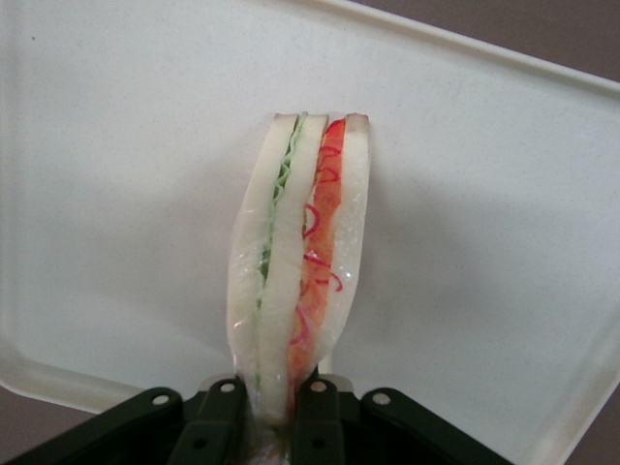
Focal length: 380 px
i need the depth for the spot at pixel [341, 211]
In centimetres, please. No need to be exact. ~15 cm
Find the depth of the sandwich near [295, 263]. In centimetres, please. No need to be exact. ~13 cm
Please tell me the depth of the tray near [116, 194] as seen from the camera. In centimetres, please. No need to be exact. ~21 cm
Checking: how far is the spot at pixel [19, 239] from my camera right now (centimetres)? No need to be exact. ~22 cm
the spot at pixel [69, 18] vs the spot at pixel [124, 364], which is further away the spot at pixel [124, 364]
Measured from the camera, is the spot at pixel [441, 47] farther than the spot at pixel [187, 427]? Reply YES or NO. YES
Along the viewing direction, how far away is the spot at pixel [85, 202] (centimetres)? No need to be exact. ~21 cm
